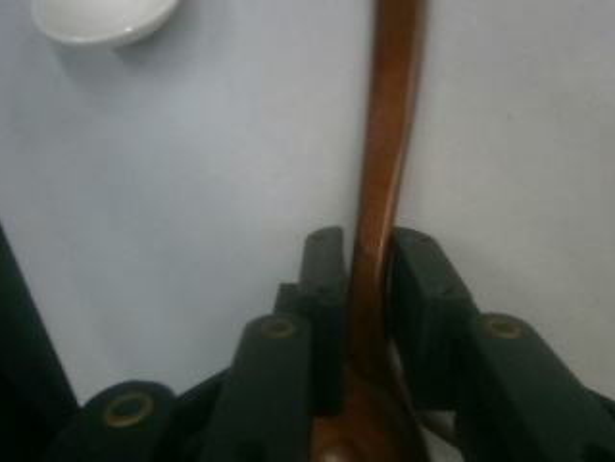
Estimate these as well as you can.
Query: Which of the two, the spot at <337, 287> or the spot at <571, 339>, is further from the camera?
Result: The spot at <571, 339>.
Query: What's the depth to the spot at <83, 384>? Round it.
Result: 12 cm.
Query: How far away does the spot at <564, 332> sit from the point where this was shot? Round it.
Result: 10 cm.
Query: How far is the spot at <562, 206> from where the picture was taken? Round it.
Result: 11 cm.
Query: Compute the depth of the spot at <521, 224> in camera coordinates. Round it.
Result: 11 cm.
